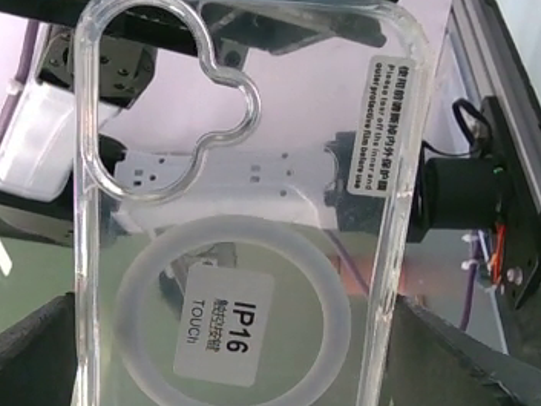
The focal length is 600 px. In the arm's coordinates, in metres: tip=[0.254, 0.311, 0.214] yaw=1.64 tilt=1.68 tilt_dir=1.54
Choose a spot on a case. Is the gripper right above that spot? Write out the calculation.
Case: pixel (241, 238)
Going straight down, the gripper lands at: (263, 305)
Offset right in the picture ~ 0.005 m (as if seen from straight overhead; perspective puts the point's pixel left of the landing spot)
Offset up in the picture ~ -0.018 m (as if seen from straight overhead; perspective puts the point's pixel above the landing spot)
Picture right, in the arm's axes = (cos(yaw), sin(yaw)) = (cos(1.64), sin(1.64)) = (-0.069, 0.998)
Picture up, in the arm's axes = (-sin(yaw), cos(yaw)) = (-0.998, -0.069)
Move = offset right * picture right + offset up * picture up = 0.005 * (-0.069, 0.998) + (-0.018) * (-0.998, -0.069) = (0.018, 0.006) m
Goal = tip + move = (0.254, 0.311) + (0.018, 0.006) = (0.272, 0.317) m
Distance to move = sqrt(0.018**2 + 0.006**2) = 0.019 m
Lined up (within 0.02 m)? 0.019 < 0.02, so yes
